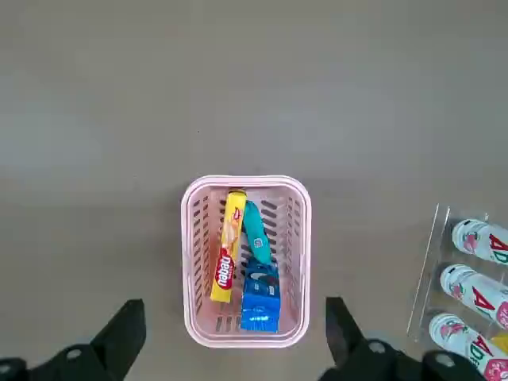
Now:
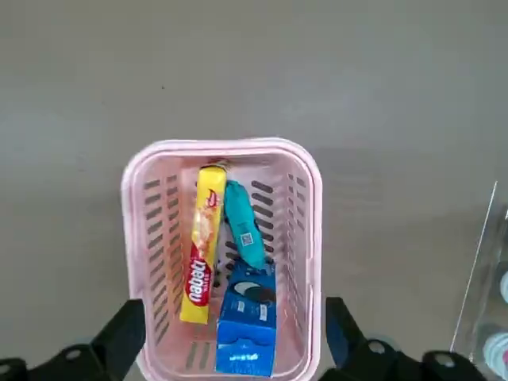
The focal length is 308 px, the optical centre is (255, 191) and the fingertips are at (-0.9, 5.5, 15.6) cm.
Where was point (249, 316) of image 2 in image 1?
[262, 292]
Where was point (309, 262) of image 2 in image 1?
[302, 257]
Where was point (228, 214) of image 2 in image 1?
[245, 225]
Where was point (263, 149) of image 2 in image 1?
[272, 183]
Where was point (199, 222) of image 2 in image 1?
[227, 229]
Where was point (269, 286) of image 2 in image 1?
[274, 276]
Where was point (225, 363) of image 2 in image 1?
[246, 323]
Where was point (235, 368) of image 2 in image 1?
[253, 326]
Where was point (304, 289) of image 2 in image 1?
[298, 277]
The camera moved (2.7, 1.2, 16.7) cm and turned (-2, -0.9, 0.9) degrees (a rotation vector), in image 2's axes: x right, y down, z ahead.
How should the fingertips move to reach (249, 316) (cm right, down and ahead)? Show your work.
Match in image 1: (262, 292)
Lens distortion: small
Corrected for the turn = (262, 292) rotated by (2, 0.9, -0.9) degrees = (268, 280)
Parallax in y = 280 - 316 = -36 px
Pixels from centre = 280 - 191 = 89 px
Depth = (focal length × move down - pixels from centre × move ahead) / parallax = (308 × 1.2 - 89 × 16.7) / (-36) = (369.6 - 1486.3) / (-36) = -1116.7 / (-36) = 31.0 cm
Right of the camera = (x - centre x) × depth / focal length = (249 - 255) × 31.0 / 308 = -0.6 cm
Down from the camera = (y - centre y) × depth / focal length = (316 - 191) × 31.0 / 308 = 12.6 cm
From the fingertips = (right, down, depth) - fingertips = (-0.6, 12.6, 31.0) - (-0.9, 5.5, 15.6) = (0.3, 7.1, 15.4) cm
Is that point where the fingertips would close? no
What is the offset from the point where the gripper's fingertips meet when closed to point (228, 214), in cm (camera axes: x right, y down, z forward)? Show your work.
Match in image 1: (245, 225)
Lens distortion: small
Corrected for the turn = (245, 225) rotated by (2, 0.9, -0.9) degrees = (250, 214)
Parallax in x = 250 - 228 = 22 px
Pixels from centre = 250 - 255 = -5 px
Depth = (focal length × move right - pixels from centre × move ahead) / parallax = (308 × 2.7 - (-5) × 16.7) / 22 = (831.6 - (-83.5)) / 22 = 915.1 / 22 = 41.6 cm
Right of the camera = (x - centre x) × depth / focal length = (228 - 255) × 41.6 / 308 = -3.6 cm
Down from the camera = (y - centre y) × depth / focal length = (214 - 191) × 41.6 / 308 = 3.1 cm
From the fingertips = (right, down, depth) - fingertips = (-3.6, 3.1, 41.6) - (-0.9, 5.5, 15.6) = (-2.7, -2.4, 26.0) cm
Is that point where the fingertips would close? no
